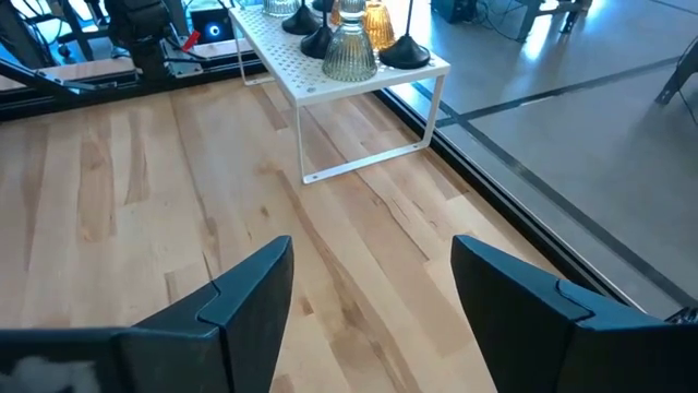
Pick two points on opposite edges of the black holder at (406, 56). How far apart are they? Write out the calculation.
Actual span ≈ 4.3 cm
Edge pixels: (395, 42), (413, 68)
Span in pixels = √((413 − 395)² + (68 − 42)²) = 32 px
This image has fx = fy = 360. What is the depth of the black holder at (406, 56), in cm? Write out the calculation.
Distance = focal length × actual span / span in pixels = 360 × 4.3 / 32 = 48.4 cm
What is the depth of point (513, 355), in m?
0.077
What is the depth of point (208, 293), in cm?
6.9
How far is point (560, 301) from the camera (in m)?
0.066
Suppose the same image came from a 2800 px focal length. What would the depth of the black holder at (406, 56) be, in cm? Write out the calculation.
Distance = focal length × actual span / span in pixels = 2800 × 4.3 / 32 = 376.2 cm
